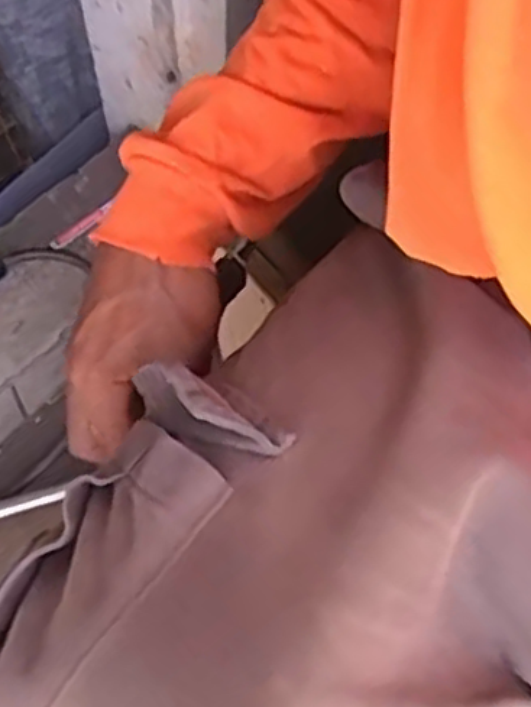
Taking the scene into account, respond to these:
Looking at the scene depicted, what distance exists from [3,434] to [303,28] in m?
0.576

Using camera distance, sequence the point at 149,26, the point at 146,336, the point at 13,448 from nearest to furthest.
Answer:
the point at 146,336 < the point at 149,26 < the point at 13,448

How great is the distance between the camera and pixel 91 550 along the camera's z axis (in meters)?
0.269

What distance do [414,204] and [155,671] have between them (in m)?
0.181

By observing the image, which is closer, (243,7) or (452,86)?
(452,86)

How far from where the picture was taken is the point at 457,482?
28.7cm

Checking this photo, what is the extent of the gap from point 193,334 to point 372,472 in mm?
156

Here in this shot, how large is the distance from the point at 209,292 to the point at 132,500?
160 millimetres

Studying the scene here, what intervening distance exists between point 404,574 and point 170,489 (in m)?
0.077

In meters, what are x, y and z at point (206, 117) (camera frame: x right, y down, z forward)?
(-0.028, -0.111, 0.409)

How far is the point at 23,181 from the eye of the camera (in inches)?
38.33

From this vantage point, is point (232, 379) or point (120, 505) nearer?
point (120, 505)

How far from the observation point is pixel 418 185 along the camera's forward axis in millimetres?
311

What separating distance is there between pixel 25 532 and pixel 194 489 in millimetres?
604

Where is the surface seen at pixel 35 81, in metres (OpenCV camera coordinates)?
(-0.256, -0.303, 0.954)

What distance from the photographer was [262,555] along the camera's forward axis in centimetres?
26.2

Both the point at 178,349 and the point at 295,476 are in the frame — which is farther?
the point at 178,349

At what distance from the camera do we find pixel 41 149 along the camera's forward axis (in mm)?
1012

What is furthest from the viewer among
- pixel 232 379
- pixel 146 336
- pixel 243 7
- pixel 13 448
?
pixel 13 448

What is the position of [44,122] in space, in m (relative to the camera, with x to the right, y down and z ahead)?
(-0.257, -0.269, 0.995)

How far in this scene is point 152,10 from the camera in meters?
0.756

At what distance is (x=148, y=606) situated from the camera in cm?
24.7

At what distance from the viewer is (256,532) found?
0.874 feet
